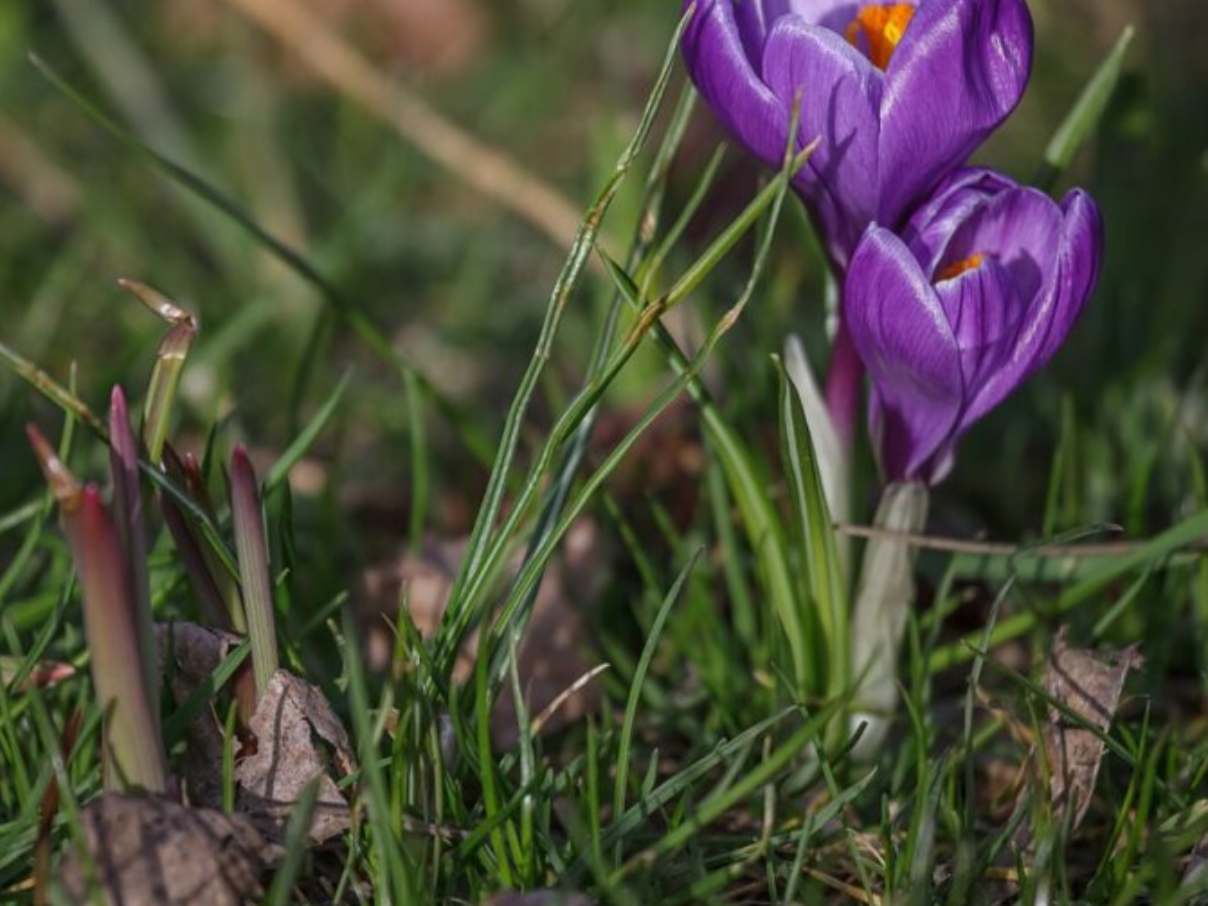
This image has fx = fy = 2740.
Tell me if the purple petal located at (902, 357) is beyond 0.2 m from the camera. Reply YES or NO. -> YES.
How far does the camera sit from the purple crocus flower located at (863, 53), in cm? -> 34.3 cm.
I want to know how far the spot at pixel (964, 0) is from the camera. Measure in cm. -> 32.4 cm.
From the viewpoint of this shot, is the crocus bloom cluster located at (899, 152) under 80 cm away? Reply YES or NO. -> YES.
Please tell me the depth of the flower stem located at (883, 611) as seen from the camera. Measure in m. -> 0.368 m.
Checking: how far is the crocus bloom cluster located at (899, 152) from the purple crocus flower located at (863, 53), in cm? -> 1.7 cm.
